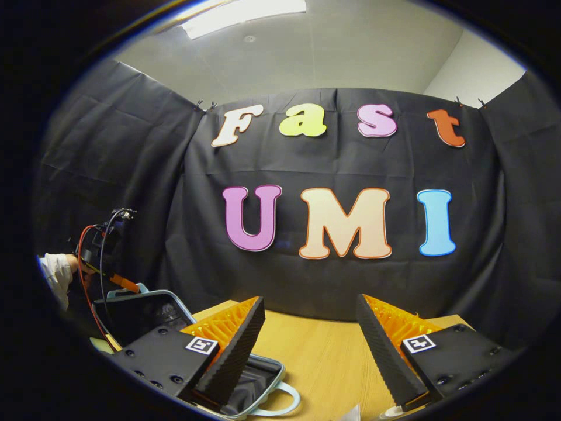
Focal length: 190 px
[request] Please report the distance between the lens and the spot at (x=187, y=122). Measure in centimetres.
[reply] roughly 105.7 cm
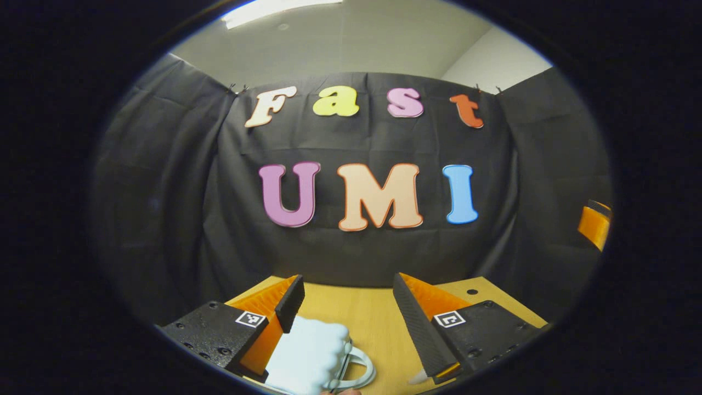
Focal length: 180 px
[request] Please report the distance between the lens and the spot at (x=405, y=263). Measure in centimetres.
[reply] roughly 68.1 cm
